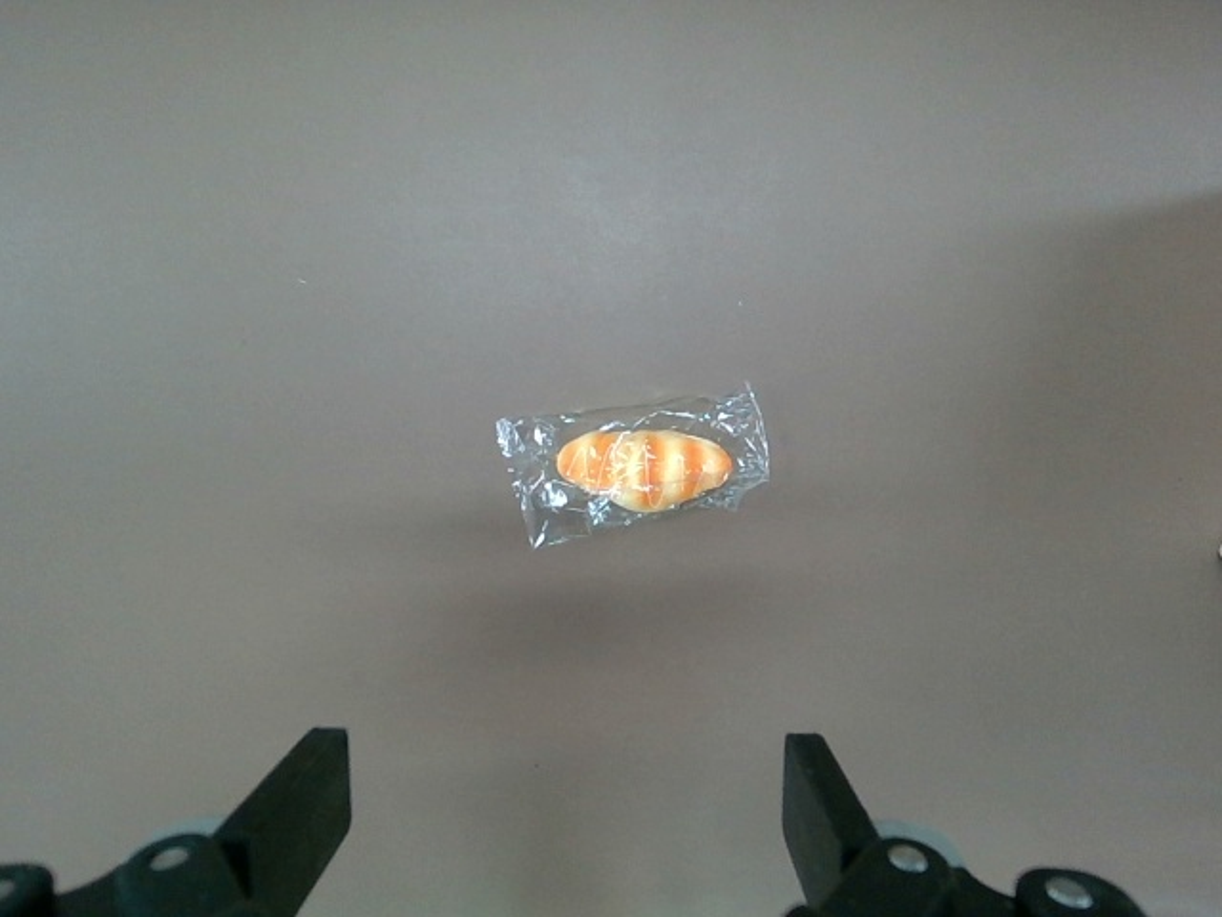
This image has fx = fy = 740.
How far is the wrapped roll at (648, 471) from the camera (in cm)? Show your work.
Actual size ≈ 12.9 cm
Endpoints: (558, 471), (734, 471)
Size in pixels = 734 − 558 = 176 px
Depth = focal length × actual size / size in pixels = 740 × 12.9 / 176 = 54.2 cm
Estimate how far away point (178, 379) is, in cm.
53.2
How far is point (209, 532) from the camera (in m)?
0.55
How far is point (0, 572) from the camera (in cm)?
55.7
